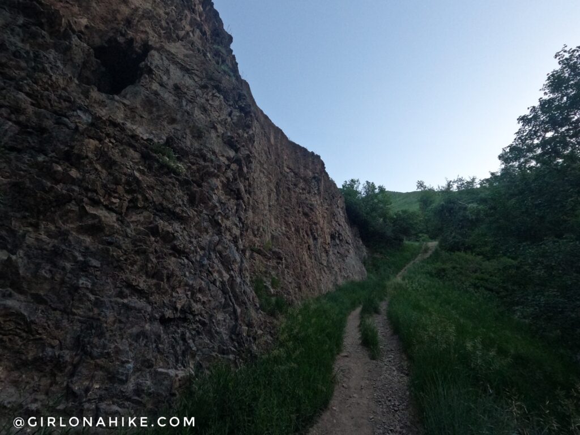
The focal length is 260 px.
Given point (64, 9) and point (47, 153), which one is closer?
point (47, 153)

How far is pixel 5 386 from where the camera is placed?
9.34 feet

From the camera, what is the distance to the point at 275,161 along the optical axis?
14.8 metres

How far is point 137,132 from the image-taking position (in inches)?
226

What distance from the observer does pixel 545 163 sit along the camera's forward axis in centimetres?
703

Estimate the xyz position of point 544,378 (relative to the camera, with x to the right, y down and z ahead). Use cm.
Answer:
(441, 279, 450)

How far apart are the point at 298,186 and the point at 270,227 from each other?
5.25 m

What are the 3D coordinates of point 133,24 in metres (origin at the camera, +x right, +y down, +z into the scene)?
(-4.24, -5.22, 7.02)

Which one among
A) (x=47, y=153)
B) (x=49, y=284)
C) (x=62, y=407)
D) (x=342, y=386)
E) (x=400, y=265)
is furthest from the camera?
(x=400, y=265)

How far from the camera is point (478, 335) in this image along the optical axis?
6141 mm

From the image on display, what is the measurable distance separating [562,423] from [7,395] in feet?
21.8

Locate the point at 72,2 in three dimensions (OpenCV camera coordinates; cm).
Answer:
(-509, -504, 608)

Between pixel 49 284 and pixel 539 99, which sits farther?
pixel 539 99

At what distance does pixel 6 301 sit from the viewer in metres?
3.20

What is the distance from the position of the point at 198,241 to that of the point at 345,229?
17.1 metres

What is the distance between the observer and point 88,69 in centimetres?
595

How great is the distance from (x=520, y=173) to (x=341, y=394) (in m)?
8.81

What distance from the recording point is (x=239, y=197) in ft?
26.9

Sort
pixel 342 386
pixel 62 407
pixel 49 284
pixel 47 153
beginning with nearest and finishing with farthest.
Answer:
pixel 62 407 → pixel 49 284 → pixel 47 153 → pixel 342 386

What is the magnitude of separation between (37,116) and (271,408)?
5982 mm

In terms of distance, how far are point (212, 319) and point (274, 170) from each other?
10.1 meters

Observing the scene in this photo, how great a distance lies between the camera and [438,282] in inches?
583

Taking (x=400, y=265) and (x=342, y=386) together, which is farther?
(x=400, y=265)
